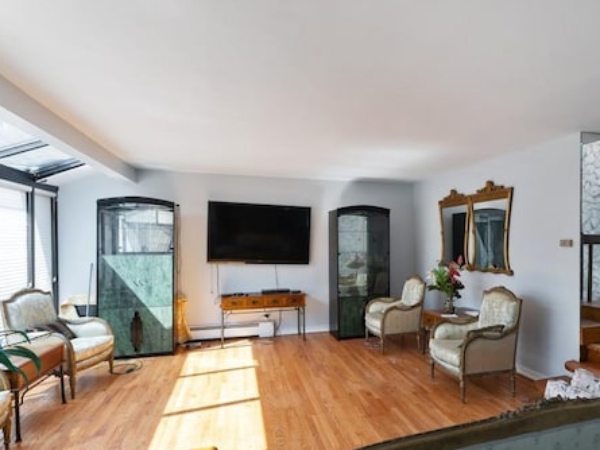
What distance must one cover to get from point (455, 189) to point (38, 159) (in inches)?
197

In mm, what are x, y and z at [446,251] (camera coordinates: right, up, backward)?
(2167, -382, -4615)

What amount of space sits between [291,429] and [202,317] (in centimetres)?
278

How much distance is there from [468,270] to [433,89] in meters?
2.97

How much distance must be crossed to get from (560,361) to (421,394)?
139 centimetres

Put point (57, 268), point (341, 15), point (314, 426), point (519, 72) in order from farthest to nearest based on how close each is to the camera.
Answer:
point (57, 268)
point (314, 426)
point (519, 72)
point (341, 15)

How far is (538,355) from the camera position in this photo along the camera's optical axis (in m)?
3.16

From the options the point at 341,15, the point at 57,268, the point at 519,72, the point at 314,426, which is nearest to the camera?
the point at 341,15

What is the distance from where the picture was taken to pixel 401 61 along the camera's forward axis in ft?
5.60

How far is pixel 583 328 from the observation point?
106 inches

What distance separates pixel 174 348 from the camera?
4.52 meters

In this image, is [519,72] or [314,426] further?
[314,426]

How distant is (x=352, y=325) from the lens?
4.88 metres

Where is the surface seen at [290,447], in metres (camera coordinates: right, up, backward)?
(-0.04, -1.56, -2.35)

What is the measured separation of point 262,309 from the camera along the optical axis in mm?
4869

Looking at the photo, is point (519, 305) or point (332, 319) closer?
point (519, 305)

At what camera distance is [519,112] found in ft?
7.65

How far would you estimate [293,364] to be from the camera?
3.95 m

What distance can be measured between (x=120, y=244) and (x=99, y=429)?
7.31 ft

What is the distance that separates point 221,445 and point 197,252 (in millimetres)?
2988

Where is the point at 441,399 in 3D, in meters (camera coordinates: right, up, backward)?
(1.31, -1.59, -2.89)

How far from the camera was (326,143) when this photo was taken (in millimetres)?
3269

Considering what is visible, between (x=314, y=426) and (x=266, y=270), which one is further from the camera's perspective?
(x=266, y=270)
